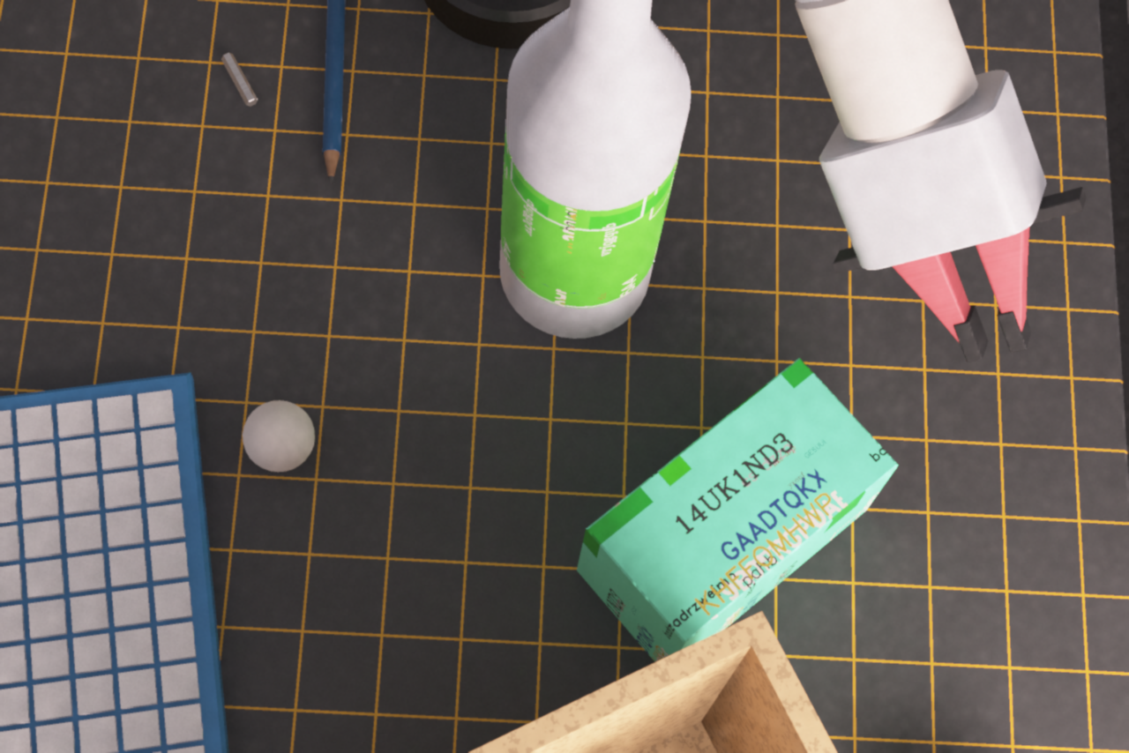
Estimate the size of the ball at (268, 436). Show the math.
Physical size: about 3.3 cm
Edges: (242, 436), (314, 436)
Size in the image = 314 - 242 = 72 px
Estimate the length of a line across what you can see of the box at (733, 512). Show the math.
Physical size: about 14.3 cm
Edges: (614, 613), (851, 414)
Size in the image = sqrt((851 - 614)^2 + (613 - 414)^2) = 309 px
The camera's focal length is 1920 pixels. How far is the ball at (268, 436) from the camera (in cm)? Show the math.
Distance = focal length * physical size / size in the image = 1920 * 3.3 / 72 = 88.0 cm
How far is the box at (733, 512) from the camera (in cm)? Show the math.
Distance = focal length * physical size / size in the image = 1920 * 14.3 / 309 = 88.9 cm
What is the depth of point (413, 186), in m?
0.98
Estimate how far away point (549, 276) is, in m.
0.89
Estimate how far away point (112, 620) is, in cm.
88.2
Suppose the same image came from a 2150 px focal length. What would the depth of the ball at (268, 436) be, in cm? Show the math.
Distance = focal length * physical size / size in the image = 2150 * 3.3 / 72 = 98.5 cm
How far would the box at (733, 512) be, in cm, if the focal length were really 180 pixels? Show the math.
Distance = focal length * physical size / size in the image = 180 * 14.3 / 309 = 8.3 cm
